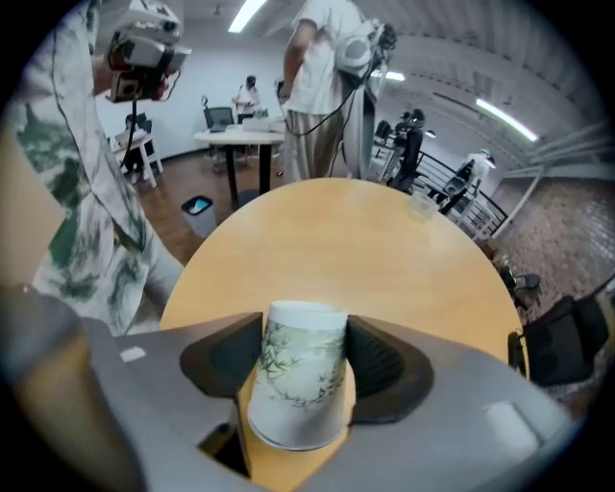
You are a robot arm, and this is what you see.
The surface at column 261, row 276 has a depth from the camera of twenty centimetres.
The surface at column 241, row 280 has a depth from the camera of nineteen centimetres.
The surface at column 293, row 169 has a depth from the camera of sixty-eight centimetres.
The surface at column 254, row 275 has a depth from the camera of twenty centimetres.
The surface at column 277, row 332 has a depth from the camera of eight centimetres.
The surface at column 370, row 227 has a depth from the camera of thirty-two centimetres.
